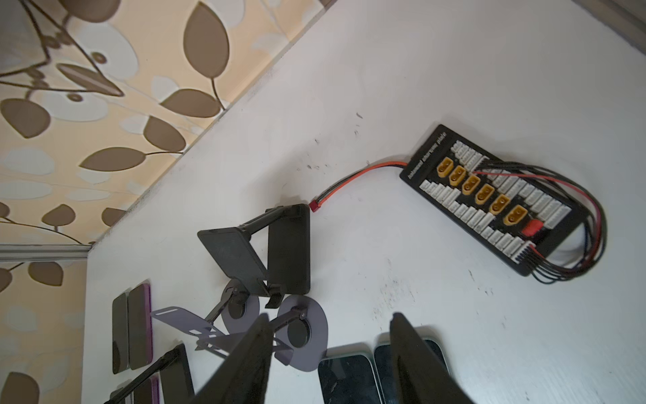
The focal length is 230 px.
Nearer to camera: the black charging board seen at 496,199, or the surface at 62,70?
the black charging board seen at 496,199
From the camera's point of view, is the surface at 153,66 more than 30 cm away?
yes
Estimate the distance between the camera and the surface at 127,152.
46.9 cm
